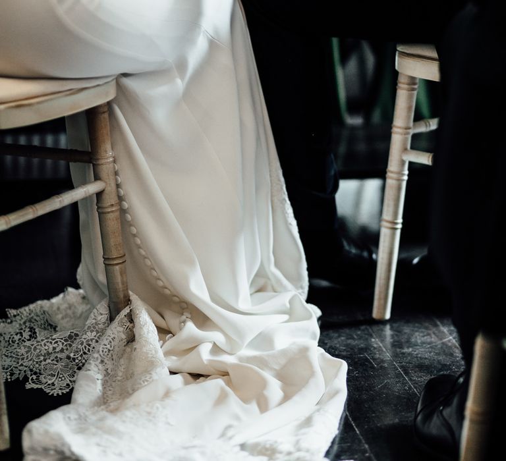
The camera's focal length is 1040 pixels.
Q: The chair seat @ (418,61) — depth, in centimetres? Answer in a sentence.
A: The camera's distance to the chair seat @ (418,61) comes out to 164 cm.
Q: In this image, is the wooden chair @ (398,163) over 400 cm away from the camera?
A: No
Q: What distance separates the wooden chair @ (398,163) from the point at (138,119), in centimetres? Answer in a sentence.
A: From the wooden chair @ (398,163) to the point at (138,119) it is 44 cm.
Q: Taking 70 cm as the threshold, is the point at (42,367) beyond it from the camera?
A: Yes
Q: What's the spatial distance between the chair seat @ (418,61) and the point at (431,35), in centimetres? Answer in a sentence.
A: Between the chair seat @ (418,61) and the point at (431,35), the distance is 6 cm.
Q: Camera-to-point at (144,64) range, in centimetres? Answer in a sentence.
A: In this image, the depth of the point at (144,64) is roughly 152 cm.
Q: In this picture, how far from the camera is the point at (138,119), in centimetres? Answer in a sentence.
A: The distance between the lens and the point at (138,119) is 160 cm.
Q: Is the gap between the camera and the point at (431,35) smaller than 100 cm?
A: No
